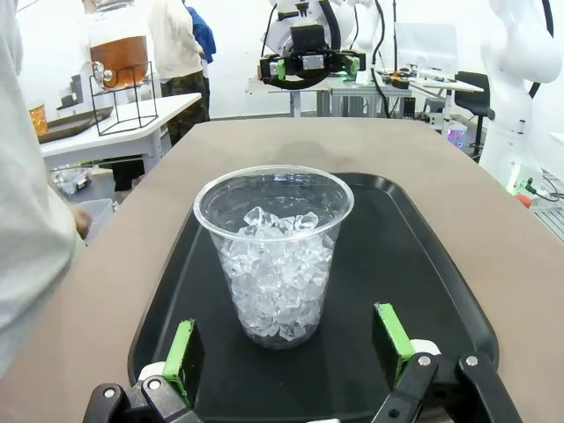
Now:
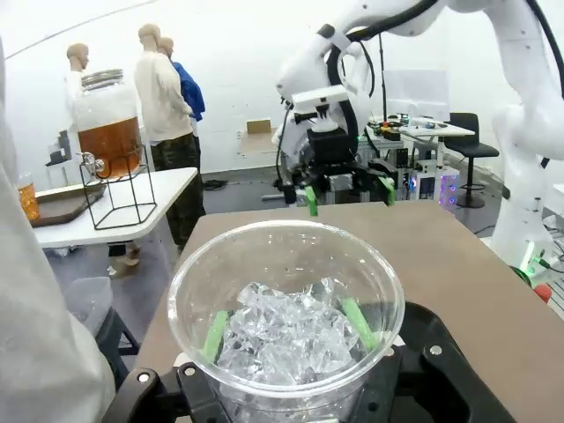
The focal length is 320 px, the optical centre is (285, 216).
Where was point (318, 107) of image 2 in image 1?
[298, 6]
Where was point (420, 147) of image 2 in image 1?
[432, 105]
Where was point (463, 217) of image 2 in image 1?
hidden
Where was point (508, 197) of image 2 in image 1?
[493, 118]
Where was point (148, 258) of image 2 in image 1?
hidden
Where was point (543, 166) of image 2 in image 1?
[531, 95]
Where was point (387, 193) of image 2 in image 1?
[350, 65]
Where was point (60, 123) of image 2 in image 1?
[72, 67]
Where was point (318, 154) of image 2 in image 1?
[296, 43]
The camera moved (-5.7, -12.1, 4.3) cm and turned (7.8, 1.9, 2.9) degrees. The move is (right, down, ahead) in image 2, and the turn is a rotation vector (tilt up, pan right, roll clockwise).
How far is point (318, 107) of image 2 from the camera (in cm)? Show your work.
Match in image 1: (298, 6)
Lens distortion: too large to triangulate
Estimated depth: about 43.8 cm
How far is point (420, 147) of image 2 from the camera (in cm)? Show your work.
Match in image 1: (432, 105)
Lens distortion: too large to triangulate
Estimated depth: about 307.9 cm
